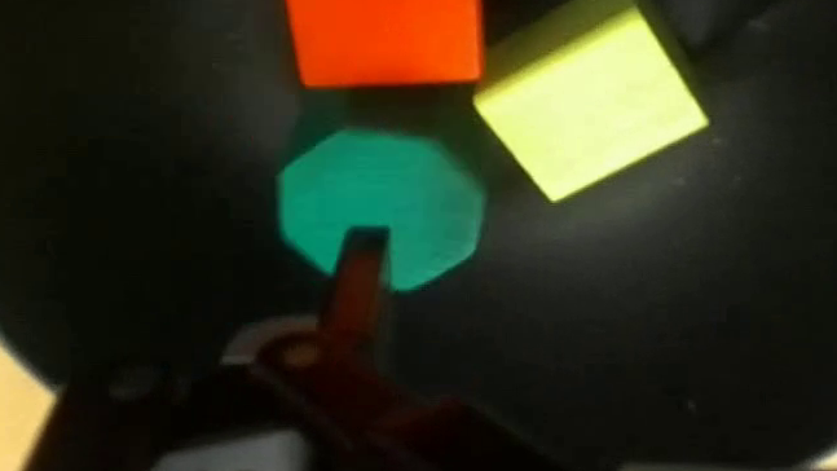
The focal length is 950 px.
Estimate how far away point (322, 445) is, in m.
0.10
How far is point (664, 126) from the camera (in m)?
0.18
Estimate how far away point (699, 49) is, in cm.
19.2
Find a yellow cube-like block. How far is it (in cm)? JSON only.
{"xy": [584, 98], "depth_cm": 17.4}
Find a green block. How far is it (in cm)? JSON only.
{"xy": [383, 167], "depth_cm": 17.1}
